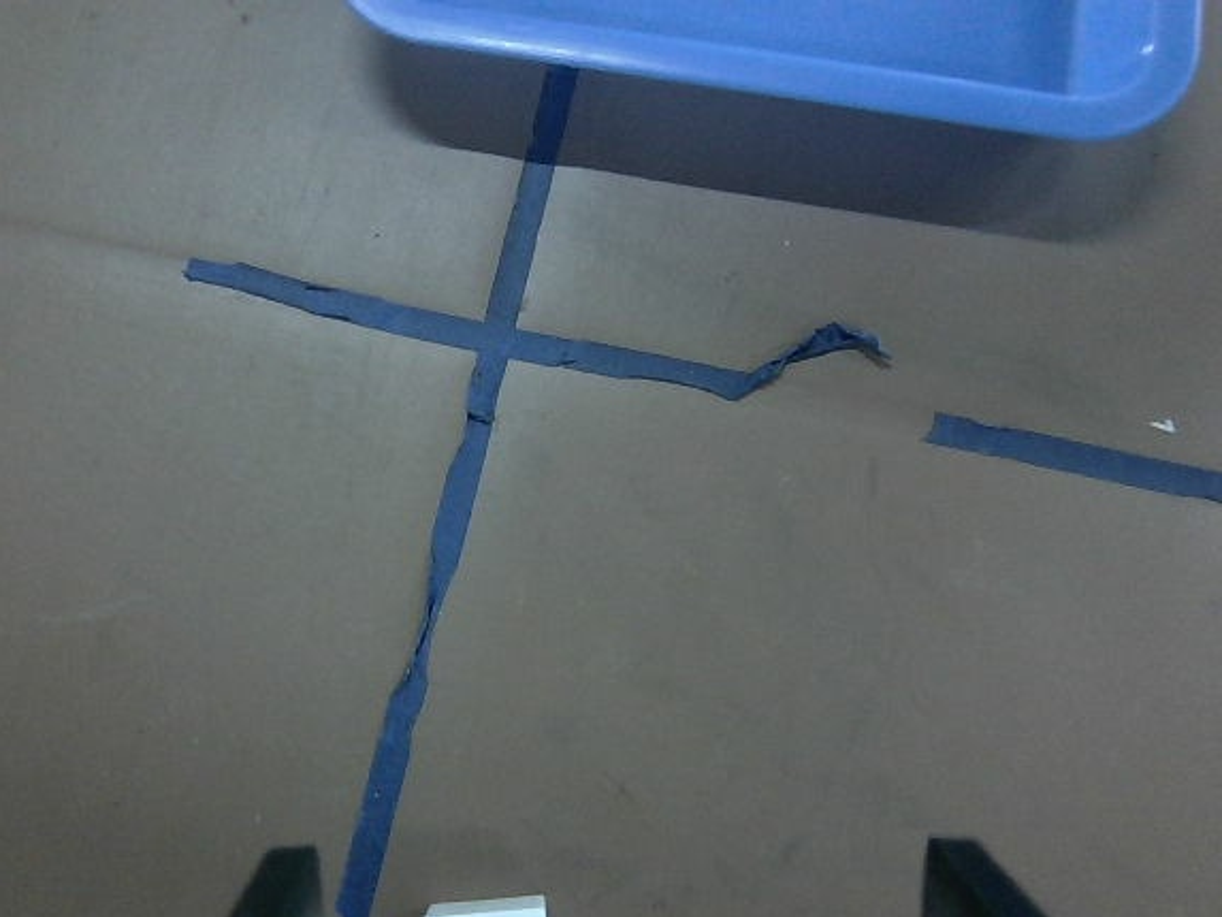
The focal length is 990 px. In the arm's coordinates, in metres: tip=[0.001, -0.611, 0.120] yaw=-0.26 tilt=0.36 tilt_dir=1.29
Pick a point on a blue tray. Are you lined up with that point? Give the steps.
Blue tray: at (1073, 69)
Where the gripper would land: (587, 826)
Error right in the image ≈ 0.165 m
Error up in the image ≈ 0.233 m
Image right, in the arm's axes = (cos(yaw), sin(yaw)) = (cos(-0.26), sin(-0.26)) = (0.966, -0.257)
Image up, in the arm's axes = (-sin(yaw), cos(yaw)) = (0.257, 0.966)
Move = error right × image right + error up × image up = 0.165 × (0.966, -0.257) + 0.233 × (0.257, 0.966) = (0.219, 0.183) m
New position = tip + move = (0.001, -0.611) + (0.219, 0.183) = (0.220, -0.428) m
Distance to move = √(0.219² + 0.183²) = 0.285 m
Lined up (within 0.02 m)? 0.285 ≥ 0.02, so no
